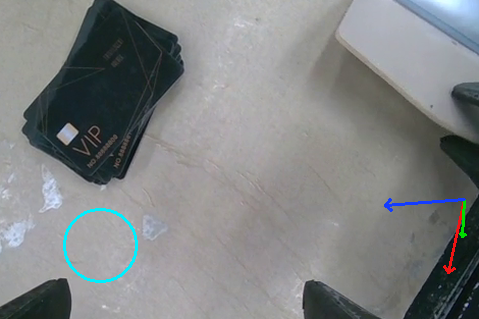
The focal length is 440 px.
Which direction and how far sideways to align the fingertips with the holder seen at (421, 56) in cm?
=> right: 13.9
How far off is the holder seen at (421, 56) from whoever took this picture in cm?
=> 26.5
